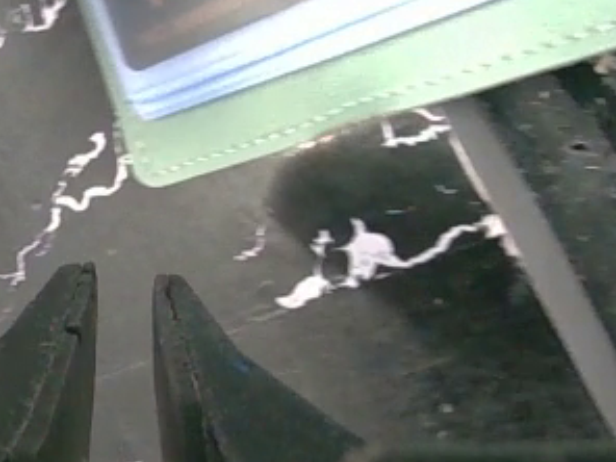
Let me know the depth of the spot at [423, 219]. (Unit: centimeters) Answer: 15.2
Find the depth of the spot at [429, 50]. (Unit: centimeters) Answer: 13.7
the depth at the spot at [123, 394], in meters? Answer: 0.198
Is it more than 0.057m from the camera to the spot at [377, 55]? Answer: yes
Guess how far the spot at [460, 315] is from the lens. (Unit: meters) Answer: 0.154
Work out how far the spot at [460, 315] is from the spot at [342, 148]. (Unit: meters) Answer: 0.033
